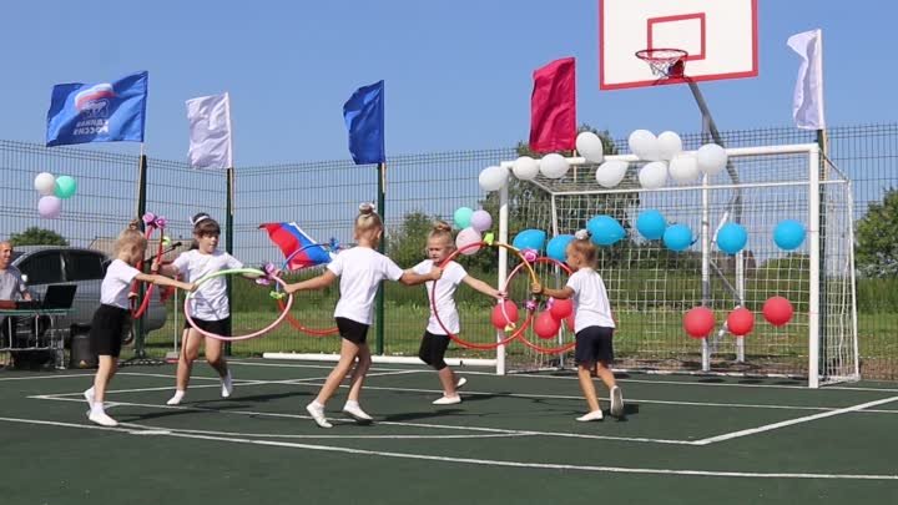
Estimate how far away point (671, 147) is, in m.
14.414
